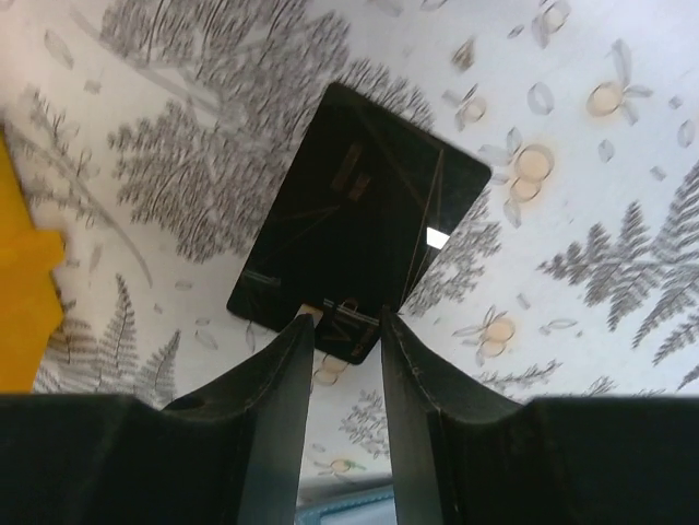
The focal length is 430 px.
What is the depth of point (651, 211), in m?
0.13
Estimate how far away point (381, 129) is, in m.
0.12
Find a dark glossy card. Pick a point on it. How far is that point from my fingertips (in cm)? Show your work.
Where the fingertips would meet: pixel (345, 324), depth ≈ 14.9 cm
Dark glossy card: pixel (375, 194), depth ≈ 13.0 cm
Forward = object depth − fingertip depth = 13.0 − 14.9 = -1.9 cm
Right of the fingertips ≈ 0.9 cm
Down from the fingertips ≈ -4.2 cm
Total distance = √(forward² + right² + down²) = √((-1.9)² + 0.9² + (-4.2)²) = 4.7 cm
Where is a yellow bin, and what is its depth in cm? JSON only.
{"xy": [25, 350], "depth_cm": 13.0}
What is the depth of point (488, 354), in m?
0.16
